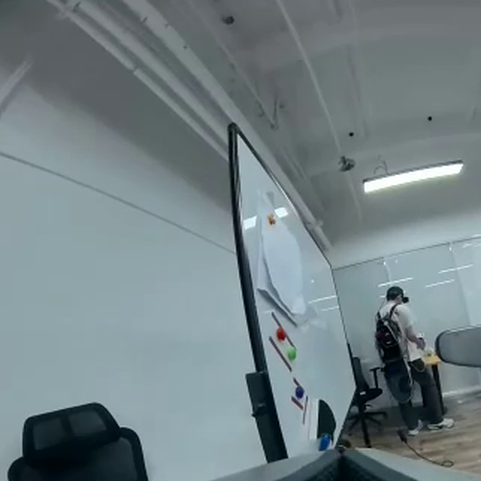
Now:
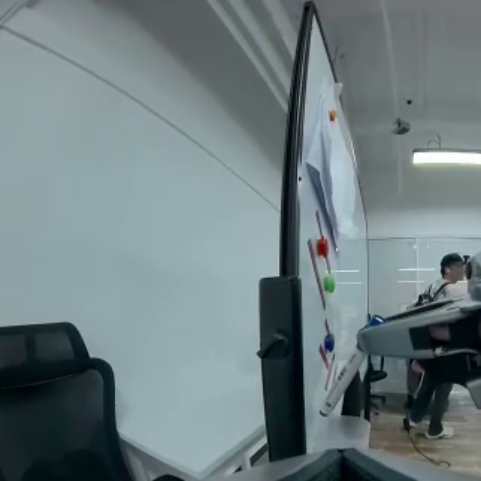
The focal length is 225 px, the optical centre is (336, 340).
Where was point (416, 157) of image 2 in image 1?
[366, 186]
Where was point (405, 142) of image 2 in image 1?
[354, 174]
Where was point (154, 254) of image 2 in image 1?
[152, 329]
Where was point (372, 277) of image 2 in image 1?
[350, 302]
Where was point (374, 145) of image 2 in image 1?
[329, 178]
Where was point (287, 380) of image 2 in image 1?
[270, 425]
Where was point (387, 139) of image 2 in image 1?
[338, 174]
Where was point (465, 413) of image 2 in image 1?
[464, 411]
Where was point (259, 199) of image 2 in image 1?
[232, 256]
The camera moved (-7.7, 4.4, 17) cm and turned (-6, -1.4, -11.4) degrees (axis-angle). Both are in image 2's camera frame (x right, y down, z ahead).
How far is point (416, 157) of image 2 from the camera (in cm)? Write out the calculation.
Same point in image 1: (366, 186)
Lens distortion: too large to triangulate
Estimated depth ≈ 198.4 cm
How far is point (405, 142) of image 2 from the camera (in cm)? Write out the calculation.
Same point in image 1: (354, 174)
Lens distortion: too large to triangulate
Estimated depth ≈ 238.5 cm
